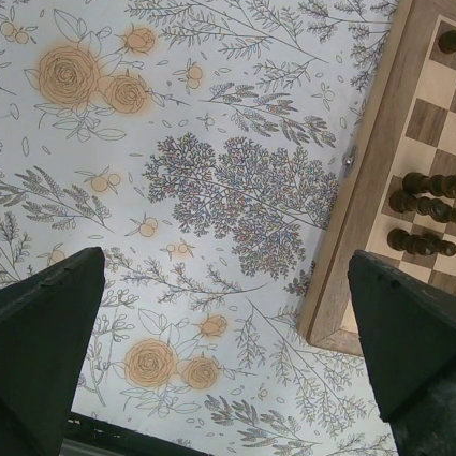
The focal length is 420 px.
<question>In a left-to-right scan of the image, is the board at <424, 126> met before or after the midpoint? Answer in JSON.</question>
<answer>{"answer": "after"}</answer>
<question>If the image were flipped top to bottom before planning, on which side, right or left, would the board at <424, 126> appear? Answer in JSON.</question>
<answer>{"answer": "right"}</answer>
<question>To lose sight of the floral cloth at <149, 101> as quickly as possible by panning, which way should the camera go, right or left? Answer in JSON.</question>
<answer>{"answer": "right"}</answer>
